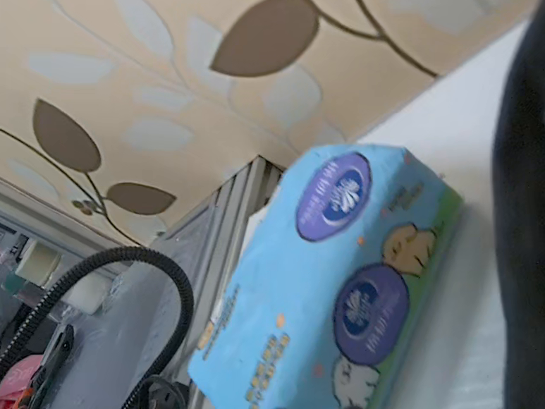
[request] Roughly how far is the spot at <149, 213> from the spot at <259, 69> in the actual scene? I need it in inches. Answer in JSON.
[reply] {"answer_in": 11.5}
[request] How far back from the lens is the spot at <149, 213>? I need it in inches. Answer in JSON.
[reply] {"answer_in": 25.2}
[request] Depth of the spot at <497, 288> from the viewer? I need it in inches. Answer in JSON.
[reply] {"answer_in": 7.7}
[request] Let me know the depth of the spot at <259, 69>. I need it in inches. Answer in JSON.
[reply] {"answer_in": 16.5}
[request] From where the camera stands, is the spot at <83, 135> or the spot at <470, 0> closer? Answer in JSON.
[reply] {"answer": "spot at <470, 0>"}
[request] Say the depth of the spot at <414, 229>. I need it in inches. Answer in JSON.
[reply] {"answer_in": 8.3}
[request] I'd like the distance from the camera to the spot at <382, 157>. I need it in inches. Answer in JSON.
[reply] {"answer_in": 8.3}
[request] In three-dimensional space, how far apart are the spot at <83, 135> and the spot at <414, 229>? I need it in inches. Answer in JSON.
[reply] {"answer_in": 17.3}
